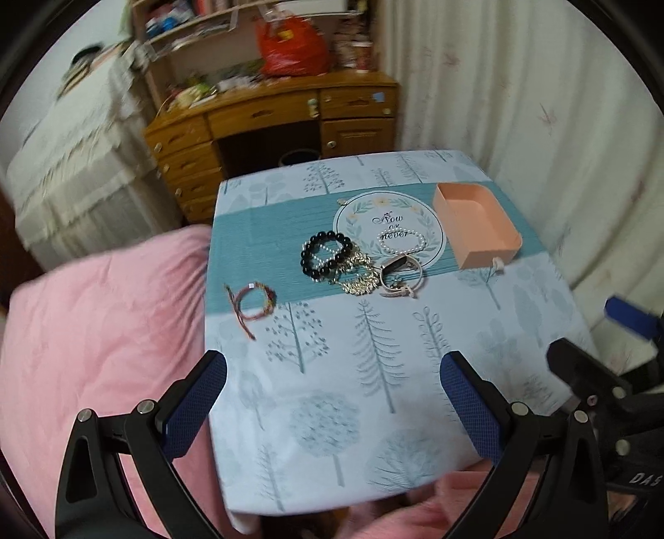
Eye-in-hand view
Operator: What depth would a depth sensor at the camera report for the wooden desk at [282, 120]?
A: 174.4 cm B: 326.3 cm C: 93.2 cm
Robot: C
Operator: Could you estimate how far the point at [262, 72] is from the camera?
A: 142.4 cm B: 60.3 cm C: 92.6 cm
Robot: C
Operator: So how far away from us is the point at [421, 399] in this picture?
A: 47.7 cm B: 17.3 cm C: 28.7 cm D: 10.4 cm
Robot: C
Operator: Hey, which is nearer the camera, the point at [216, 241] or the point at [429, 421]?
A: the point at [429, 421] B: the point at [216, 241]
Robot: A
